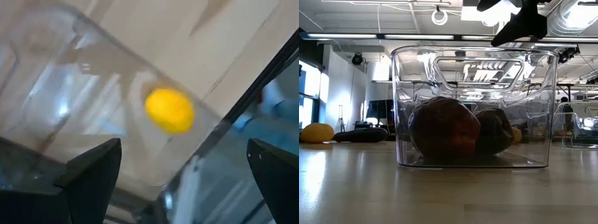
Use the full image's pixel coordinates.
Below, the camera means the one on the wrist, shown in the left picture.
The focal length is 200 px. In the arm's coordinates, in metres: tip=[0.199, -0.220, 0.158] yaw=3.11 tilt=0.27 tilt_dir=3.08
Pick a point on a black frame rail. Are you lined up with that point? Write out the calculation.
Black frame rail: pixel (279, 59)
Going straight down, the gripper lands at: (141, 83)
Error right in the picture ≈ 0.214 m
Error up in the picture ≈ 0.027 m
Picture right, in the arm's axes = (cos(yaw), sin(yaw)) = (cos(3.11), sin(3.11)) = (-1.000, 0.032)
Picture up, in the arm's axes = (-sin(yaw), cos(yaw)) = (-0.032, -1.000)
Move = error right × picture right + error up × picture up = 0.214 × (-1.000, 0.032) + 0.027 × (-0.032, -1.000) = (-0.215, -0.020) m
Target = tip + move = (0.199, -0.220) + (-0.215, -0.020) = (-0.016, -0.240) m
Length of the move = √((-0.215)² + (-0.020)²) = 0.216 m
Lined up (within 0.02 m)? 0.216 ≥ 0.02, so no
